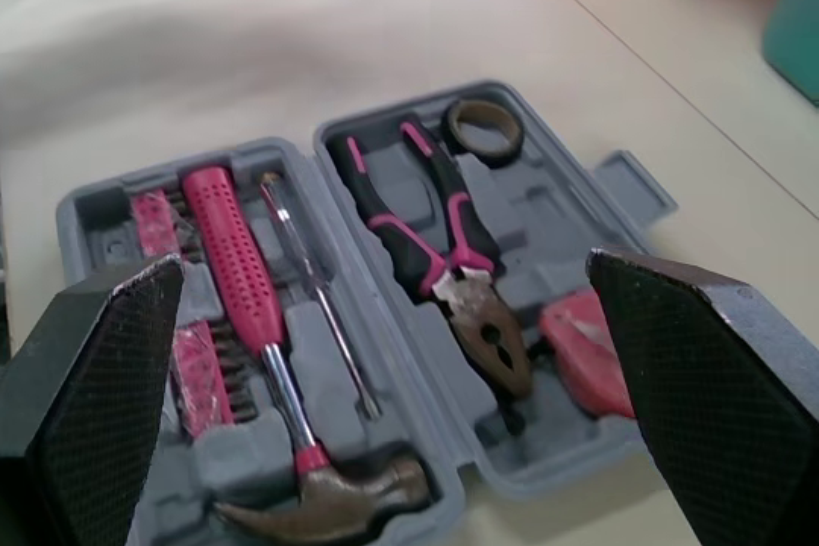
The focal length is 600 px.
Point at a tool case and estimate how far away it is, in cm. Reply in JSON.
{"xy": [548, 208], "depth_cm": 29.4}
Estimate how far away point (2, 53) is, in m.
0.377
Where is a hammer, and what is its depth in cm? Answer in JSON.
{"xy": [338, 510], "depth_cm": 20.6}
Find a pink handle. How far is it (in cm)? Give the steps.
Position in the image: (247, 291)
Opposite edges: (210, 269), (258, 252)
Size in the image = √((258 − 210)² + (269 − 252)²) = 51 px
Physical size ≈ 2.2 cm
Depth = focal length × physical size ÷ size in the image = 600 × 2.2 ÷ 51 = 25.9 cm
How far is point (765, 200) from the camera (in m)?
0.308
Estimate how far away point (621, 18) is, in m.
0.404
